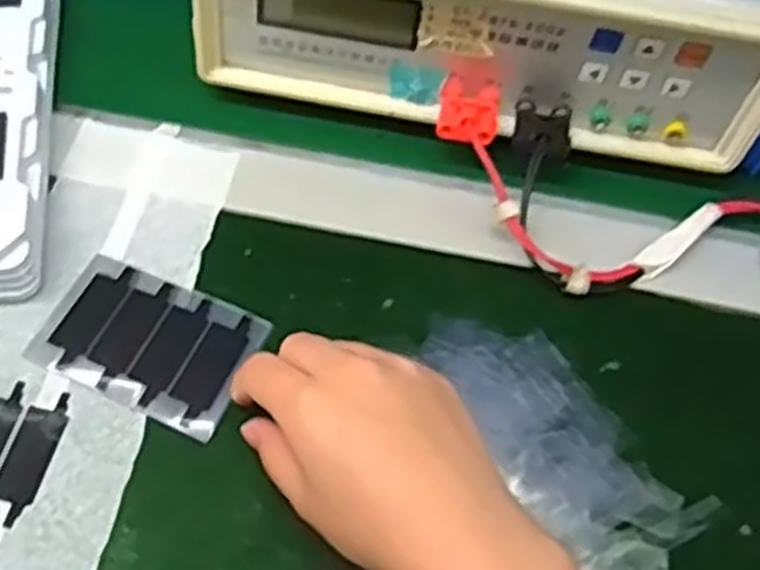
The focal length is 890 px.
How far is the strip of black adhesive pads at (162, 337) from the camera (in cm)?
40.6
